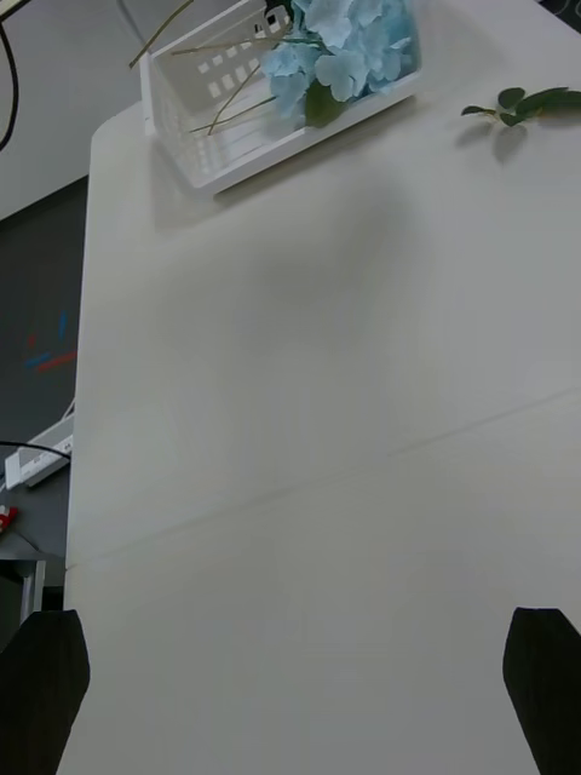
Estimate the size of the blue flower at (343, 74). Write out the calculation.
True span ≈ 5.5 cm
Endpoints: (321, 82), (366, 67)
Apparent span = √((366 - 321)² + (82 - 67)²) = 47 px
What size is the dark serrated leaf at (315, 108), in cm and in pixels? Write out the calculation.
True span ≈ 4.2 cm
Endpoints: (306, 118), (331, 93)
Apparent span = √((331 - 306)² + (118 - 93)²) = 35 px
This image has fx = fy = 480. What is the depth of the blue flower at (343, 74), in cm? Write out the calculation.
Depth = focal length × true span / apparent span = 480 × 5.5 / 47 = 56.2 cm
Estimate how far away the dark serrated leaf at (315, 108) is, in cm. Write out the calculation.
Depth = focal length × true span / apparent span = 480 × 4.2 / 35 = 57.6 cm
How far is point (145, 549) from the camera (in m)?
0.452
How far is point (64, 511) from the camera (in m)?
1.502
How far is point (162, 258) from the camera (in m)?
0.664
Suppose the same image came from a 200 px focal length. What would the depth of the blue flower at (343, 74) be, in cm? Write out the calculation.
Depth = focal length × true span / apparent span = 200 × 5.5 / 47 = 23.4 cm
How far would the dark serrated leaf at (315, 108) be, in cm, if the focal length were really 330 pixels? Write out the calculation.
Depth = focal length × true span / apparent span = 330 × 4.2 / 35 = 39.6 cm
